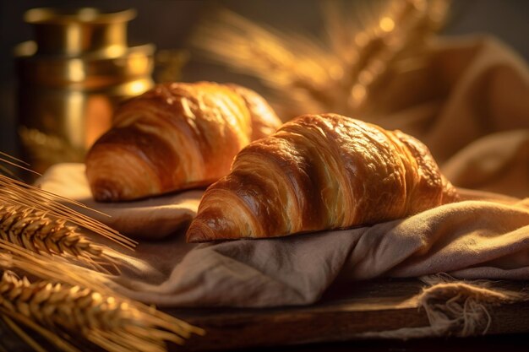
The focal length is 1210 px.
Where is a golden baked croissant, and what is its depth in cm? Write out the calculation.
Location: (320, 182)
Endpoints: (201, 203), (434, 162)
Size in pixels = sqrt((434 - 201)^2 + (203 - 162)^2) = 237 px
Real size ≈ 13.0 cm
Distance = focal length * real size / size in pixels = 1210 * 13.0 / 237 = 66.4 cm
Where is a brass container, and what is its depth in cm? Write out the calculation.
Location: (74, 80)
Endpoints: (32, 168), (110, 13)
Size in pixels = sqrt((110 - 32)^2 + (168 - 13)^2) = 174 px
Real size ≈ 12.4 cm
Distance = focal length * real size / size in pixels = 1210 * 12.4 / 174 = 86.2 cm
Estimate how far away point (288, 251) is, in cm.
64.7
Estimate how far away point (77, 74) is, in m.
0.854
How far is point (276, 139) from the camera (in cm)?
67.7
